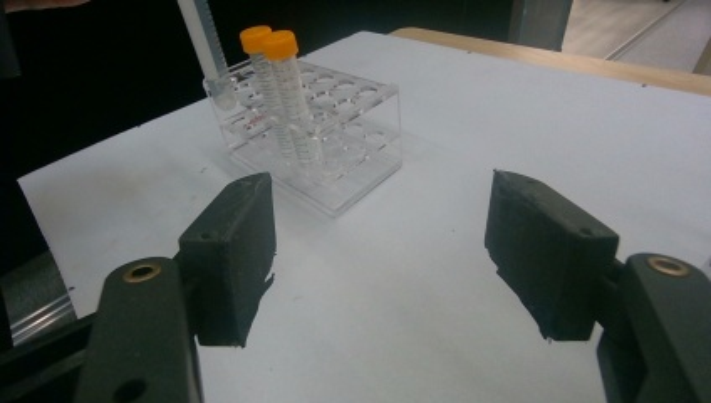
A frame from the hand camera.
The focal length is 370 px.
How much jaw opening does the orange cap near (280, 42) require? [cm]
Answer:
1.9 cm
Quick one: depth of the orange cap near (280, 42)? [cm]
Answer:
21.7 cm
